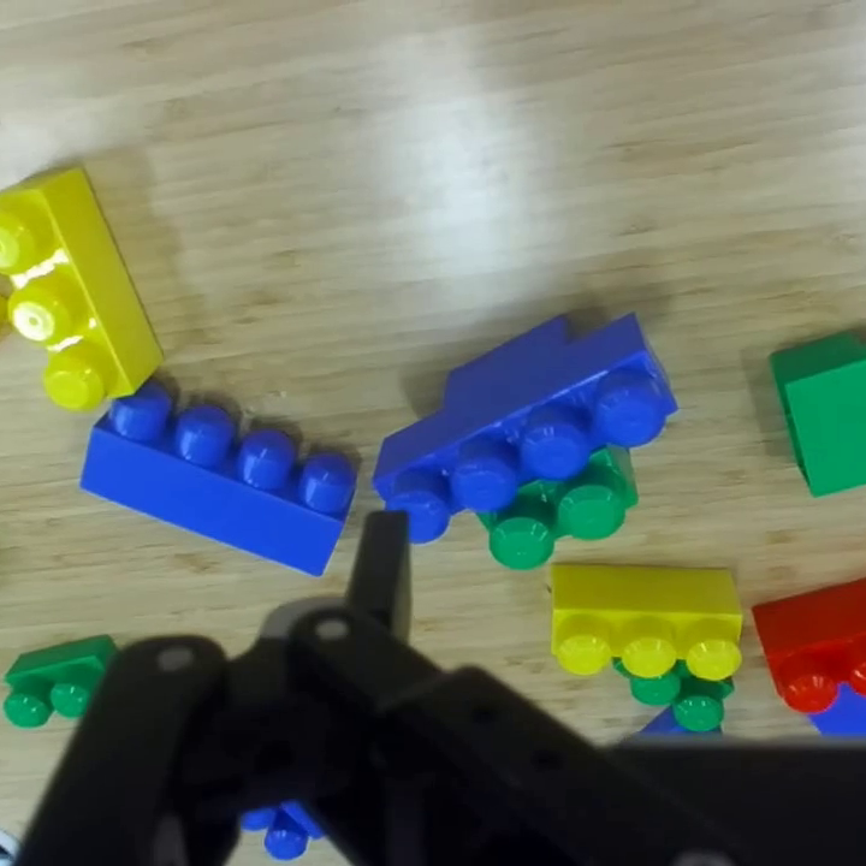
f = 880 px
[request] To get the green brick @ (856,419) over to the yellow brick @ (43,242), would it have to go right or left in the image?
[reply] left
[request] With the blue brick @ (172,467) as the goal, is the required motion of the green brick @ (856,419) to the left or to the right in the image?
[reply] left
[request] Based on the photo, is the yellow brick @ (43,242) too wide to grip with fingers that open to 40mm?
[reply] yes
